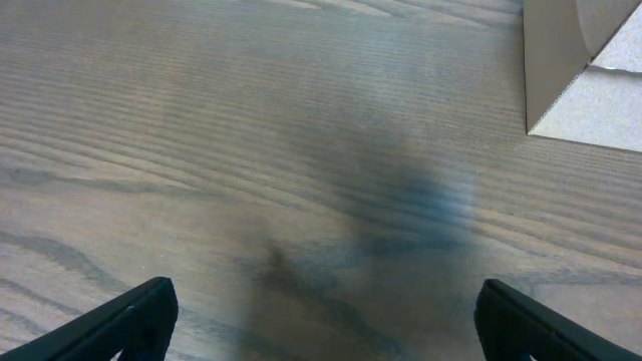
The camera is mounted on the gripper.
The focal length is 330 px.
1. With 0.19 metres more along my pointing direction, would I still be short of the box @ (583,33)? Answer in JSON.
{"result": false}
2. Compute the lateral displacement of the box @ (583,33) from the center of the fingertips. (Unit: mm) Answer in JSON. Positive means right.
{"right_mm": 130}
